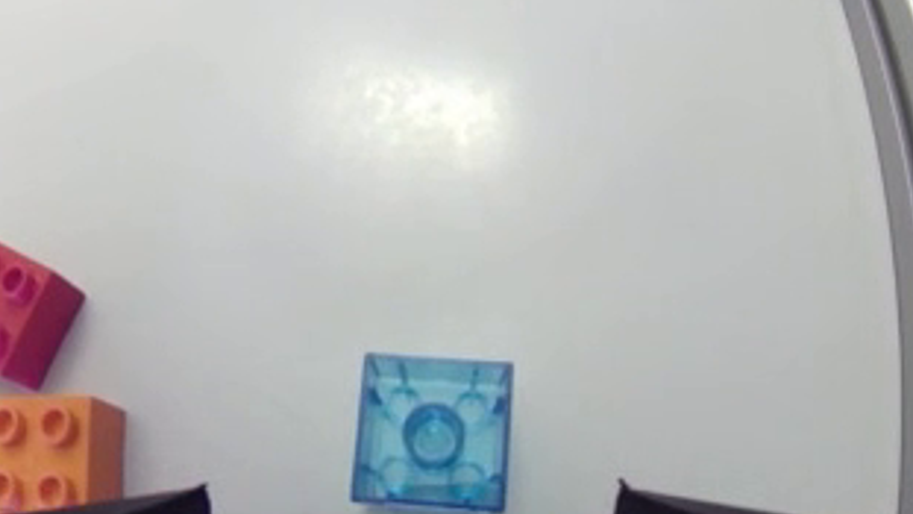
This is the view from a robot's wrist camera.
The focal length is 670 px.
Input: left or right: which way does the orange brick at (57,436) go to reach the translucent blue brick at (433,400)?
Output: Right
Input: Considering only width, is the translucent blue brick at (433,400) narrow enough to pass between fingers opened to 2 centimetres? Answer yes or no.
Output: No
